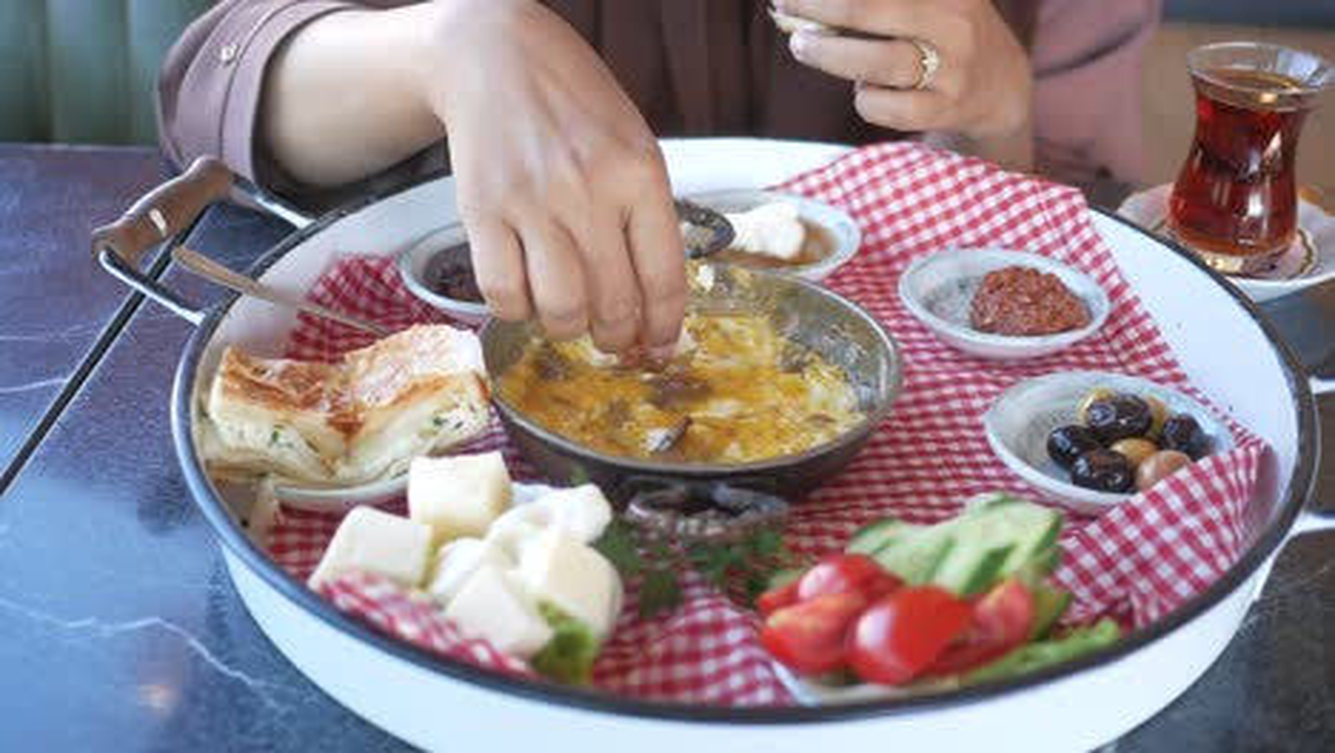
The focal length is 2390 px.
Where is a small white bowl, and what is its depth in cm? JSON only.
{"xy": [1056, 409], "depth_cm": 94.2}
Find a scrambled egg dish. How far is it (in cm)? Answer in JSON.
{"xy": [688, 395], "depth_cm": 93.6}
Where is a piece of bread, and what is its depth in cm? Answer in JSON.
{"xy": [346, 409], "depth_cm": 87.6}
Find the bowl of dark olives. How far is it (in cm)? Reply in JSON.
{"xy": [1099, 434], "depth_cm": 90.6}
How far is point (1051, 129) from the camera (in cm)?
117.7
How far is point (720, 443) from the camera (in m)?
0.902
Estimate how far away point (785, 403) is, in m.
0.939
